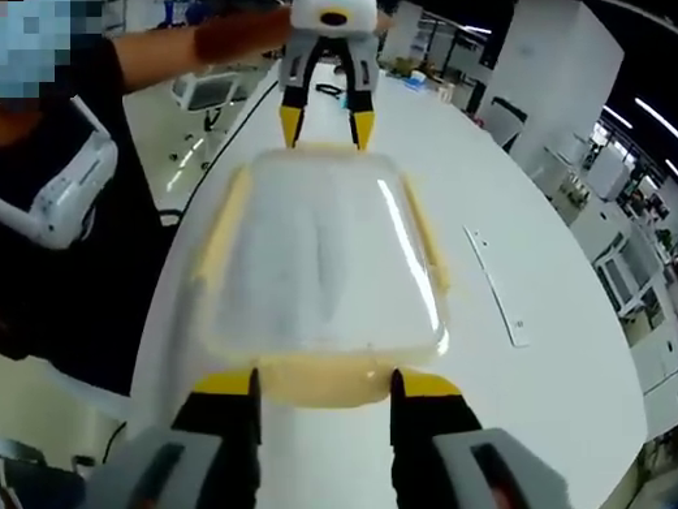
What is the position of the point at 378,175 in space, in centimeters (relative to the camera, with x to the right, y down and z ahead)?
(3.8, -7.7, 25.7)

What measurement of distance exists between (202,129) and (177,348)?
2.45m

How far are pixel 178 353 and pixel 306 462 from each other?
0.637 feet

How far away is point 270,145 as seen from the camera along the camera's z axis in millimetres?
623

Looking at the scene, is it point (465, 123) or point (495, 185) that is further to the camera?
point (465, 123)

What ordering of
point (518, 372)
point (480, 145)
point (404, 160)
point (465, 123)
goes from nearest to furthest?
1. point (518, 372)
2. point (404, 160)
3. point (480, 145)
4. point (465, 123)

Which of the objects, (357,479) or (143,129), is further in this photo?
(143,129)

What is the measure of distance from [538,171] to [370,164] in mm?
2892

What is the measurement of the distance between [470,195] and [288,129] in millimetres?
592

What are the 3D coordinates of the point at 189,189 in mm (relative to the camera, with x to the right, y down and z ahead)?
(-982, -432, 1584)

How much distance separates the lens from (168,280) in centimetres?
33.2

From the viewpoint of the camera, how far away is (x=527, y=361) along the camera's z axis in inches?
14.40

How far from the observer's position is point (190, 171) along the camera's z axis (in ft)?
5.58

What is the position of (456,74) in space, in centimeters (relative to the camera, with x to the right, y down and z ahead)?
(277.6, -412.8, 493.9)

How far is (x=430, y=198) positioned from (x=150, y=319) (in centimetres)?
59.9

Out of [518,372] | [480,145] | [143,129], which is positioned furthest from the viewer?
[143,129]

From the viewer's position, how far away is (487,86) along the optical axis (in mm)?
2638

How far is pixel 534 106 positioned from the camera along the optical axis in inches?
76.53

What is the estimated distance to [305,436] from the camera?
24.9 cm

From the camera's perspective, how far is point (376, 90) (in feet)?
4.08

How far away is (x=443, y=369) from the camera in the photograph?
1.104 feet

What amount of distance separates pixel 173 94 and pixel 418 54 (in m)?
6.11

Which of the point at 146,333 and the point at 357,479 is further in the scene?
the point at 146,333
